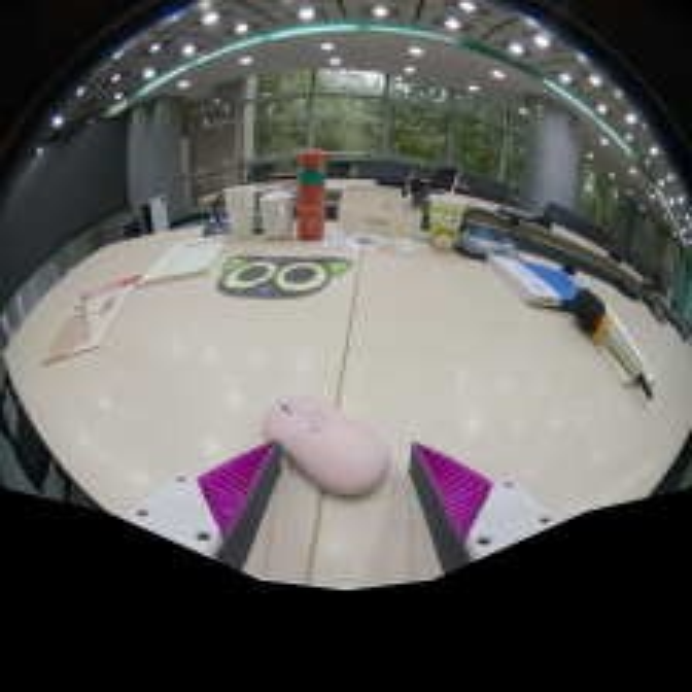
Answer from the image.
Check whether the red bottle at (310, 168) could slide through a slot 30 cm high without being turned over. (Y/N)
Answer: Y
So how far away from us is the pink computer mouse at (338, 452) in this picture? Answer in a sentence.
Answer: It's 17.6 cm away.
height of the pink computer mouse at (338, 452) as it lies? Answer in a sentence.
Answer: Its top is 2.7 cm up.
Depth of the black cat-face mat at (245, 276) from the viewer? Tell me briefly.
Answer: Looks like 44.1 cm.
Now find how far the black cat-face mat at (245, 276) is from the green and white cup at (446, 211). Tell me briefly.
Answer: Around 43.1 cm.
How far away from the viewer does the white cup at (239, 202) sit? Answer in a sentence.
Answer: The white cup at (239, 202) sits about 53.9 cm away.
